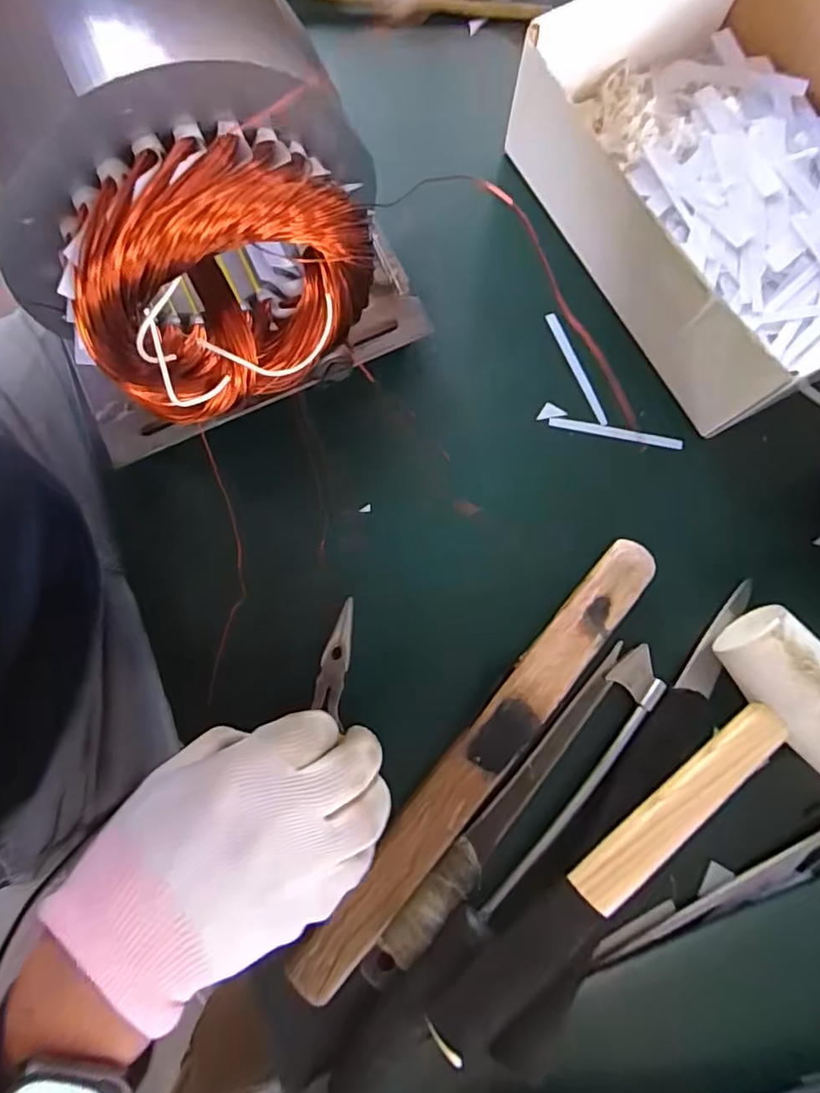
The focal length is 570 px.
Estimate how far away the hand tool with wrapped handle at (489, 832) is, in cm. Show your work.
Edges: (621, 651), (366, 976)
Actual size ≈ 21.5 cm
Size in pixels = √((621 - 366)² + (976 - 651)²) = 413 px
Depth = focal length × actual size / size in pixels = 570 × 21.5 / 413 = 29.7 cm
